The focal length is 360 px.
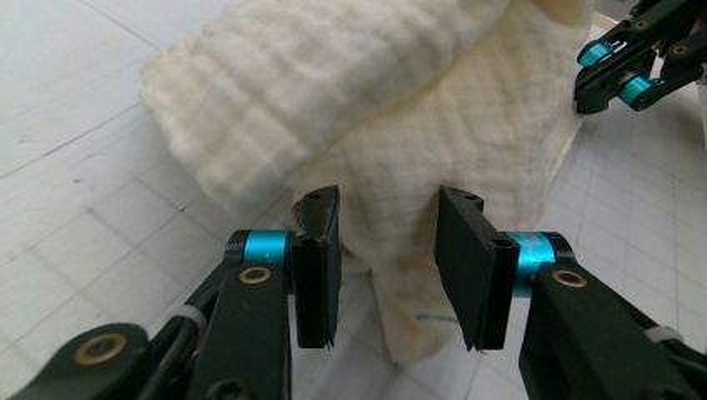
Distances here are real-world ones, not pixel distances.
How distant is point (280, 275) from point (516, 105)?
122mm

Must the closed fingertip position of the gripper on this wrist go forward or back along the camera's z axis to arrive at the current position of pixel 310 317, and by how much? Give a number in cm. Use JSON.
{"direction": "back", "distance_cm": 3.8}

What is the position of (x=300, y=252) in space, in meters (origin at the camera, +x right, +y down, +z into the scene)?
(-0.011, 0.010, 0.072)

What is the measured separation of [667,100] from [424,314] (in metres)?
0.30

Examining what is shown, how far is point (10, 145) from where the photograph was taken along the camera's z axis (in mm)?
138

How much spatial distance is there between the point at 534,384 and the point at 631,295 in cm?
12.6

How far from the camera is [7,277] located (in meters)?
0.11

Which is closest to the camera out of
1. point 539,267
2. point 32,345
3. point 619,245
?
point 539,267

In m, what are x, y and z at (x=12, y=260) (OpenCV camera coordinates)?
(-0.108, 0.019, 0.114)

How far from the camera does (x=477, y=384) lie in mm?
122

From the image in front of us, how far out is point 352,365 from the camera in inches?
4.59

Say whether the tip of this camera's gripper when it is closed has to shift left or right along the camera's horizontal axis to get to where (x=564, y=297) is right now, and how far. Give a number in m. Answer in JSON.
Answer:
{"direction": "right", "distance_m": 0.028}

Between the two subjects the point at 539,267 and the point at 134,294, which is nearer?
the point at 539,267

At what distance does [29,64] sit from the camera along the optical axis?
0.16m

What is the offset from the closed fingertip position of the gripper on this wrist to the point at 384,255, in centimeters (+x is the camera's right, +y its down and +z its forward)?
(0.0, 1.0, 0.1)

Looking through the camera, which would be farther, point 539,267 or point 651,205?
point 651,205

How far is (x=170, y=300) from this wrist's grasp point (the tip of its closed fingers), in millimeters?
73

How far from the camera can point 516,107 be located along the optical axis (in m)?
0.15

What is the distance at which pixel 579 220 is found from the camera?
0.590 feet

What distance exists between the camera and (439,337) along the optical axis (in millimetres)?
108

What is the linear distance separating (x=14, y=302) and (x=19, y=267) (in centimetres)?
1.2

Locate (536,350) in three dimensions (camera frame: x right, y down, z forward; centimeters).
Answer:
(3.6, 3.0, 7.2)

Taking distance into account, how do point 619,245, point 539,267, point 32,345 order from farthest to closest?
point 619,245 > point 32,345 > point 539,267

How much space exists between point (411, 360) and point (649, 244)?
14.8cm

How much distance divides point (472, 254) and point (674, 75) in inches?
7.78

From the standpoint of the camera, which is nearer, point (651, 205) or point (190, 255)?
point (190, 255)

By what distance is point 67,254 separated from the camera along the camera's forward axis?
11.8cm
